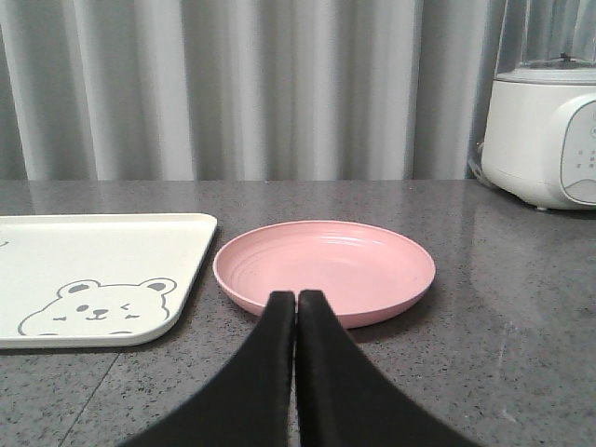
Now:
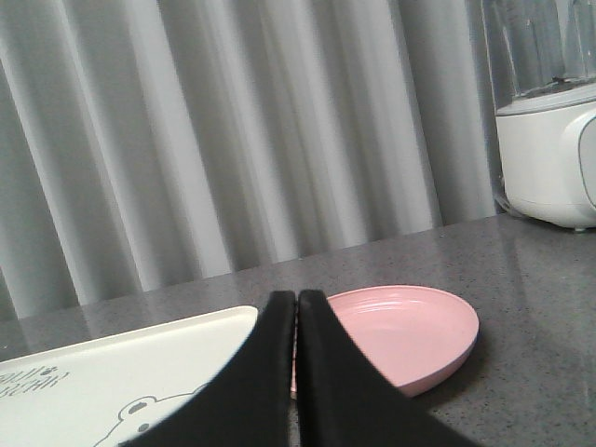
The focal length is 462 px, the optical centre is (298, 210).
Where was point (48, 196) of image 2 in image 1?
[9, 56]
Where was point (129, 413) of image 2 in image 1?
[69, 292]
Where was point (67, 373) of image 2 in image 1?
[6, 243]
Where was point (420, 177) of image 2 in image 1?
[403, 126]
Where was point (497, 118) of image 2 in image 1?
[495, 82]
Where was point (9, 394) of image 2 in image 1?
out of view
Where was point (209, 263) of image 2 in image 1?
[171, 166]
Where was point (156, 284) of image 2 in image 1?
[113, 174]
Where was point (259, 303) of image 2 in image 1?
[218, 214]
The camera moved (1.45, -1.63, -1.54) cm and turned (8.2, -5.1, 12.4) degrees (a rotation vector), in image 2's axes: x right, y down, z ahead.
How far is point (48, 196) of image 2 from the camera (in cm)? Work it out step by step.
Same point in image 1: (9, 56)
Lens distortion: small
With the camera's turn undone = (9, 56) rotated by (-8.2, 5.1, -12.4) degrees = (53, 187)
Shift in y = 187 − 196 = -9 px, too small to triangulate
Depth by eye ≈ 82.8 cm
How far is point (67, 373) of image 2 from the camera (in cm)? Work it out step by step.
Same point in image 1: (6, 243)
Lens distortion: small
With the camera's turn undone = (6, 243) rotated by (-8.2, 5.1, -12.4) degrees = (73, 364)
Shift in y = 364 − 373 = -9 px, too small to triangulate
Depth by eye ≈ 55.3 cm
